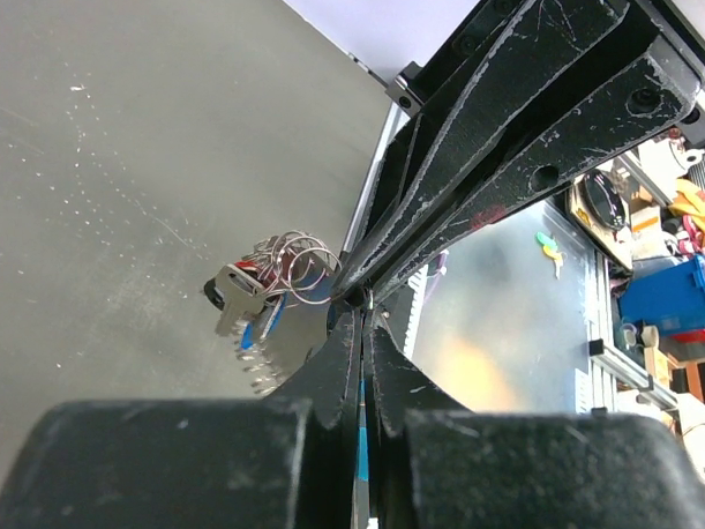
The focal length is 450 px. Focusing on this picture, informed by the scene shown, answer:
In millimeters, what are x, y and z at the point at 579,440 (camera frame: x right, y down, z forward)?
(16, 13, 32)

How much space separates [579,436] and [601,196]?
3.443 feet

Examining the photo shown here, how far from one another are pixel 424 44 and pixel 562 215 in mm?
449

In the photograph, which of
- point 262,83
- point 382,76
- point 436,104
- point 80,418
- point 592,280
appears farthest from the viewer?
point 592,280

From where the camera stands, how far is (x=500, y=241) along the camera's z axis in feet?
2.445

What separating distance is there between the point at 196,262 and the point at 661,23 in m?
0.397

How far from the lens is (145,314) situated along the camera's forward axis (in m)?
0.392

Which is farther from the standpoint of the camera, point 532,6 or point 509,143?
point 509,143

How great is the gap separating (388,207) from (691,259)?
2942 mm

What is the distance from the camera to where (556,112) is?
0.441 ft

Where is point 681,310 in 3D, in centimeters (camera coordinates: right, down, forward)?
(181.5, 25.1, 242.9)

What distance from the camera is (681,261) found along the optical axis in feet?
8.439

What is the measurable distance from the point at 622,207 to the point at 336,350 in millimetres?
1072

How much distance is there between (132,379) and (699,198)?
341.6 cm

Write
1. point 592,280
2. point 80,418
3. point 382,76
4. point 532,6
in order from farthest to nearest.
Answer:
1. point 592,280
2. point 382,76
3. point 532,6
4. point 80,418

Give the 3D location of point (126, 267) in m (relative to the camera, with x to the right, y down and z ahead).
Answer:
(-0.198, 0.003, 0.396)

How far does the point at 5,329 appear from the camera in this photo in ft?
1.089

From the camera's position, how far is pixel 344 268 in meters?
0.168

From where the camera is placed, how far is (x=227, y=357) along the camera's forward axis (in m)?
0.421

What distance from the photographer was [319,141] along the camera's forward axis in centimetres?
58.6

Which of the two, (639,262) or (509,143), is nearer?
(509,143)

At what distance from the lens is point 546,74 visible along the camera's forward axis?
127mm

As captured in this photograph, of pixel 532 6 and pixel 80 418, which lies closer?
pixel 80 418
